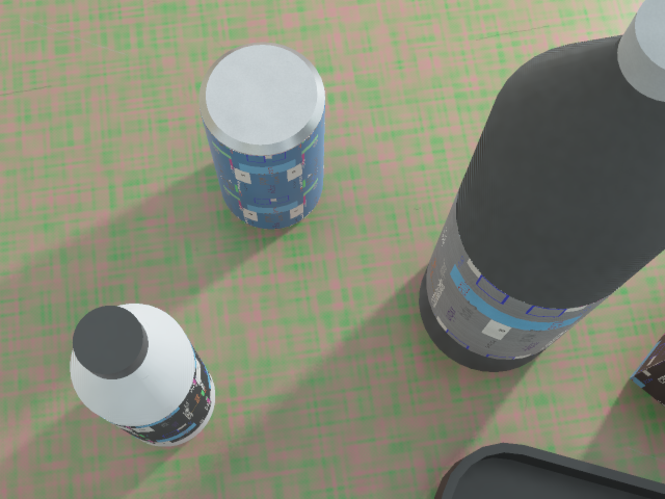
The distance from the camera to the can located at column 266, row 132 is 45.7 cm.
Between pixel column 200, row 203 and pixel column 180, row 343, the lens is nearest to pixel column 180, row 343.
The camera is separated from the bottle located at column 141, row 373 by 39.9 cm.
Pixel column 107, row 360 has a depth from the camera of 37.9 cm.
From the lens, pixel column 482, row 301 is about 42.6 cm away.
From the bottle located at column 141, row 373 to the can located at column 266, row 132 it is 13.9 cm.
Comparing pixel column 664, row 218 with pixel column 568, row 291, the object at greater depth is pixel column 568, row 291.
